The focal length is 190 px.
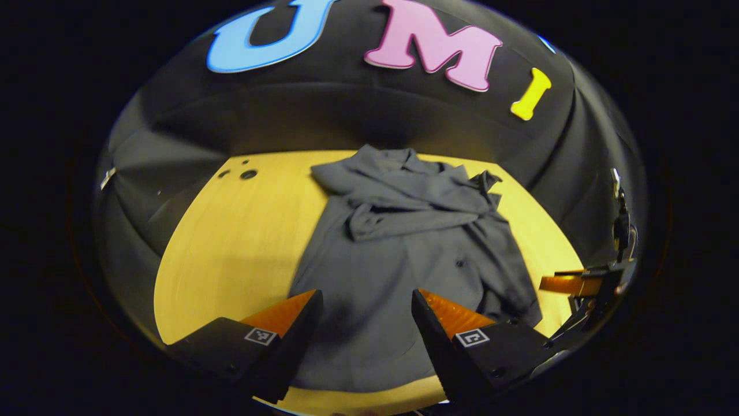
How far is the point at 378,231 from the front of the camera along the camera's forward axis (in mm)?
313

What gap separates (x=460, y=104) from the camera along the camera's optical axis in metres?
0.392

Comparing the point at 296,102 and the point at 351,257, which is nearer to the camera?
the point at 351,257

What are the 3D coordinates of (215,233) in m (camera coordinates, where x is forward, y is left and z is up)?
(0.285, 0.320, -0.049)

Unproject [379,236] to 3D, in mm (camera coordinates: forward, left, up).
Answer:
(308, -18, -45)

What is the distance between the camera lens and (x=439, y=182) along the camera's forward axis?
42.1cm

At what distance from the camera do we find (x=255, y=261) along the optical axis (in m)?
0.256

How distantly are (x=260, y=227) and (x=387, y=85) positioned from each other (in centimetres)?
45.9

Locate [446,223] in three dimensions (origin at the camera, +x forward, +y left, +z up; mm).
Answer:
(330, -148, -23)

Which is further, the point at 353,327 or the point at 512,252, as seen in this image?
the point at 512,252

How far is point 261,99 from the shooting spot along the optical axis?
318 mm

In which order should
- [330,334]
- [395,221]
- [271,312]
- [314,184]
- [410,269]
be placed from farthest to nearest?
[314,184] → [395,221] → [410,269] → [330,334] → [271,312]

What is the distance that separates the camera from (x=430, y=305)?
0.356 feet

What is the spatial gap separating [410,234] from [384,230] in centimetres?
4.8

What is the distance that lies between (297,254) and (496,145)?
2.486ft

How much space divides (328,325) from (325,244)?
148mm

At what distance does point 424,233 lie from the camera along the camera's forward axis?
32.0cm

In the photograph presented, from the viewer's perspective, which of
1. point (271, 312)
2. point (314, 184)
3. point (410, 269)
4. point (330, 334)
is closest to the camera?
point (271, 312)

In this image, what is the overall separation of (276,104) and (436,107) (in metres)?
0.423

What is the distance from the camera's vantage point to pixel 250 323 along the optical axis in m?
0.071

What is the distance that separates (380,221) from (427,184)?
17.4 centimetres

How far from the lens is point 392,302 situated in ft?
0.749
